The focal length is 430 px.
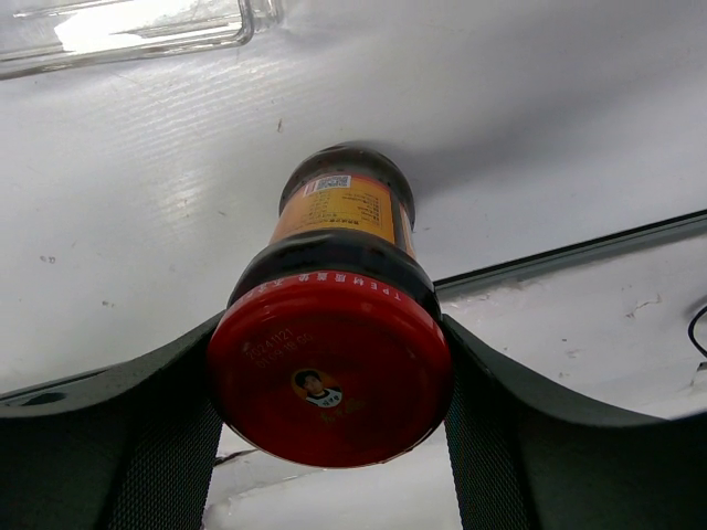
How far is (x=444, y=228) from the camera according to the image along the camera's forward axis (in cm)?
22.9

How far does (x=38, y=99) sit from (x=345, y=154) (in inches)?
5.92

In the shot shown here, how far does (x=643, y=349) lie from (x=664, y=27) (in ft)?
0.573

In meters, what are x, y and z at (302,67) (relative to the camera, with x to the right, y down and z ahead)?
(-0.022, -0.090, 0.194)

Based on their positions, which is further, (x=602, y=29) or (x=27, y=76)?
(x=27, y=76)

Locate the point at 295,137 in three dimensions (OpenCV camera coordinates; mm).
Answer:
(-27, -63, 209)

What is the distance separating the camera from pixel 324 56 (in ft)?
0.626

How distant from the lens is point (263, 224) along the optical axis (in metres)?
0.234

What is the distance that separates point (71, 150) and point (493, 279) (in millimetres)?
232

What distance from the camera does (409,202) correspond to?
0.212 meters

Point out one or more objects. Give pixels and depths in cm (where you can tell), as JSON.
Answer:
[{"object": "amber red-capped jar", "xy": [330, 209], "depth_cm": 14.3}, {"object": "clear tray", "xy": [133, 28]}]

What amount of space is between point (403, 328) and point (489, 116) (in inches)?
5.57

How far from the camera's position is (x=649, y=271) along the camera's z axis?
0.228 meters

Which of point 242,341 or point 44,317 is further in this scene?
point 44,317

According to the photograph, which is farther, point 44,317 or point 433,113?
point 44,317

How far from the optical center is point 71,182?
0.226m

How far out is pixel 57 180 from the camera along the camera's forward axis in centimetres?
22.6

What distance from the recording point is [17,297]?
0.876 feet
